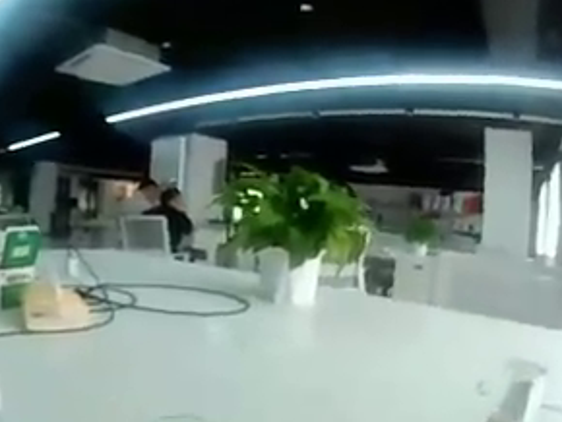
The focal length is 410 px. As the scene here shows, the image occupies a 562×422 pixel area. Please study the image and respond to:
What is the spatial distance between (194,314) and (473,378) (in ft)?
1.664

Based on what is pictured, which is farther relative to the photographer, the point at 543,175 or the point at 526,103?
the point at 543,175

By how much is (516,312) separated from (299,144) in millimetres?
4530

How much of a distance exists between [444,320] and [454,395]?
1.620ft

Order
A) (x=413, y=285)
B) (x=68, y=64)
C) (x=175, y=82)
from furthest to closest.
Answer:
(x=175, y=82) > (x=68, y=64) > (x=413, y=285)

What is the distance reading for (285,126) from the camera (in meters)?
5.319

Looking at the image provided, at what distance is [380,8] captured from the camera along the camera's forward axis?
9.446ft

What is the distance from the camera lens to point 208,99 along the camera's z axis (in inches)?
176.52

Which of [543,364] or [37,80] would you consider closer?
[543,364]

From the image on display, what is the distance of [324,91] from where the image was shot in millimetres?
4402

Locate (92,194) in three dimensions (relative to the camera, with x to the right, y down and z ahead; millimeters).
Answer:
(-2448, -266, 5000)

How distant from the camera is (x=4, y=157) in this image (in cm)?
460.7

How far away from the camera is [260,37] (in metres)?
3.452

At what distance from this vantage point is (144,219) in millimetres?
3187

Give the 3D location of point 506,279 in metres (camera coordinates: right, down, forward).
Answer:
(0.701, 0.177, 1.114)

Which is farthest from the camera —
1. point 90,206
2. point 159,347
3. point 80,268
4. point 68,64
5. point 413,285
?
point 90,206

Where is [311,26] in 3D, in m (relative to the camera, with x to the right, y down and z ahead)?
(0.310, -1.556, 3.224)

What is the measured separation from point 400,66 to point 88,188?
4.040m

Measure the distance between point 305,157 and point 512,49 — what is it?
3.118 metres

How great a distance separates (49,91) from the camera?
4.198m

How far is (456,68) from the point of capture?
352.4 centimetres

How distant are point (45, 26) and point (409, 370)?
383.2 cm

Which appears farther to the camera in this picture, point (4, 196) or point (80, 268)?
point (4, 196)
